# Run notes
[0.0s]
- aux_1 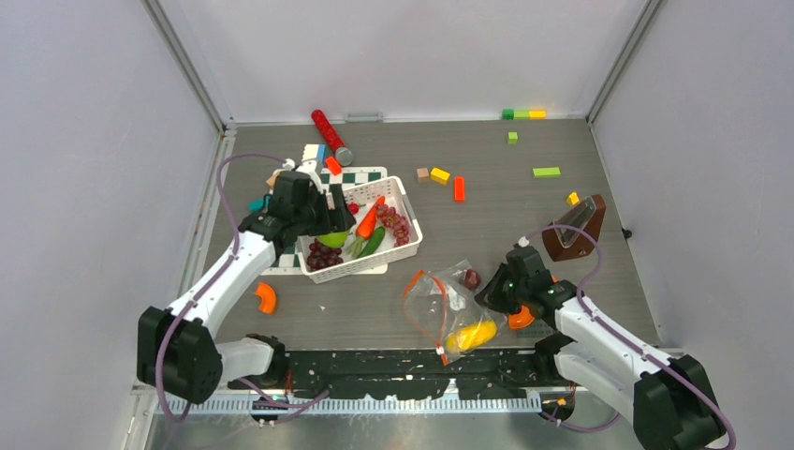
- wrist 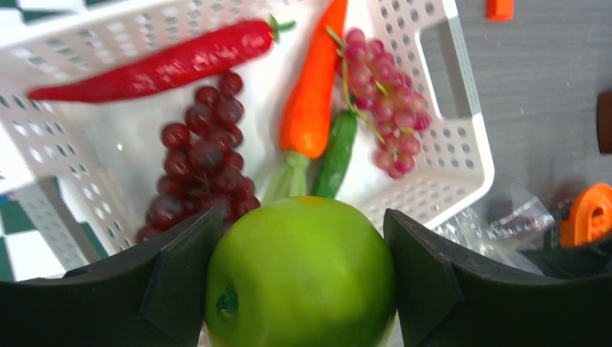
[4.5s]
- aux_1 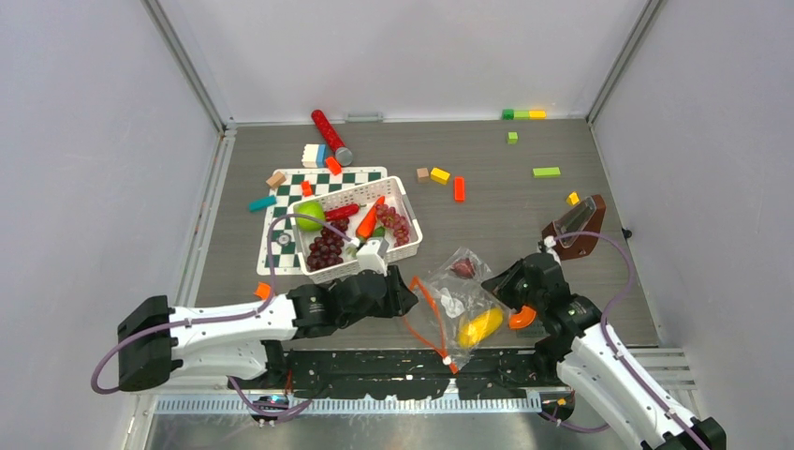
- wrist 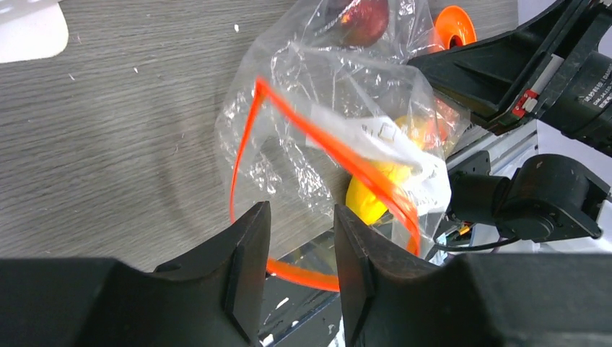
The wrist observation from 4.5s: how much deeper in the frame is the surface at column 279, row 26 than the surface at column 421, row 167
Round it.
3 inches.
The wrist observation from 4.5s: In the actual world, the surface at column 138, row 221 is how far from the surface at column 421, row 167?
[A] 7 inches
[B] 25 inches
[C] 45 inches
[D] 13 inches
A
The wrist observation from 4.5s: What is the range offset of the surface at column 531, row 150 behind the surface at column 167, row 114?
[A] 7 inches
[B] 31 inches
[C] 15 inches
C
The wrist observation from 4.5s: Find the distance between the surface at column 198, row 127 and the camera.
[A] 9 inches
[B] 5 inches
A
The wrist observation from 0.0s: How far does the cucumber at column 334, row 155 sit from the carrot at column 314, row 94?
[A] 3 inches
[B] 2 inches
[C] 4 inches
B
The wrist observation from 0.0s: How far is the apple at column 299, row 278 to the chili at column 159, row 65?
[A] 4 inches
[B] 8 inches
B
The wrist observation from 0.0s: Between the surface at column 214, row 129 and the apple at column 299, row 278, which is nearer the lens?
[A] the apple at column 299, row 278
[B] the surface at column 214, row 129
A
